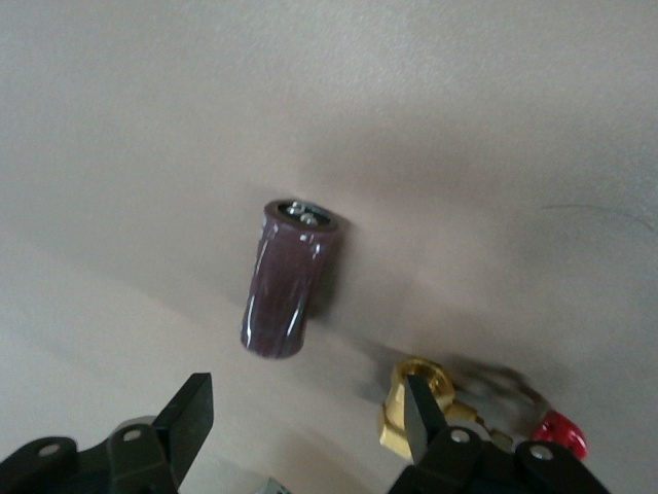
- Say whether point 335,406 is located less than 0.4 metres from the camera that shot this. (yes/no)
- Yes
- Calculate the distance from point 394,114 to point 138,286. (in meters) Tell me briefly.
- The distance from point 394,114 to point 138,286 is 0.16 metres.
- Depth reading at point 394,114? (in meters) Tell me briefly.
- Point 394,114 sits 0.15 metres from the camera.
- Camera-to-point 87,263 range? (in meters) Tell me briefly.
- The camera sees point 87,263 at a depth of 0.21 metres.
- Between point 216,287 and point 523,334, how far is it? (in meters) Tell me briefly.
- In the real scene, point 523,334 and point 216,287 are separated by 0.14 metres, point to point.
